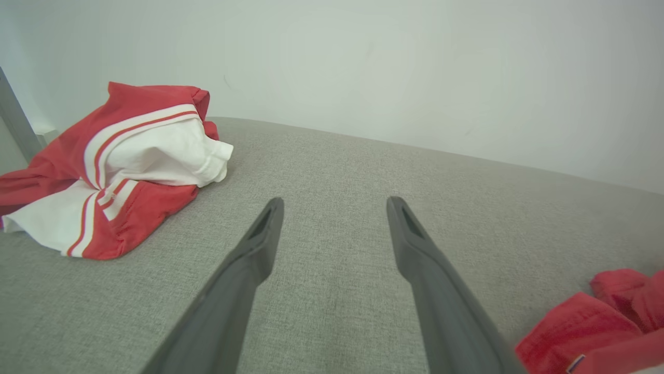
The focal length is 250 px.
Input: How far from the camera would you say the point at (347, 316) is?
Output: It's roughly 0.179 meters from the lens.
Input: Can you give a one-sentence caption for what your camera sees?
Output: Two gripper fingers reach over a grey surface with crumpled fabric at the left and at the lower right.
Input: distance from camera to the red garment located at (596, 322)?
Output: About 0.166 meters from the camera.
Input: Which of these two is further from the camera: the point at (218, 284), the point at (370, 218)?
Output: The point at (370, 218) is the more distant one.
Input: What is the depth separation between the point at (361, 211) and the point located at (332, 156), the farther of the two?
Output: About 0.095 meters.
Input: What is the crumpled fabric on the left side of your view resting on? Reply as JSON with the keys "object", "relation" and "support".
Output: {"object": "crumpled fabric on the left", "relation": "on", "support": "grey surface"}
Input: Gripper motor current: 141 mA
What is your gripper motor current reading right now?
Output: My gripper motor current reads 141 mA.
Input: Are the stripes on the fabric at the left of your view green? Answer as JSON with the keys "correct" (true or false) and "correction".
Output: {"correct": false, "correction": "The stripes are red and white, not green."}
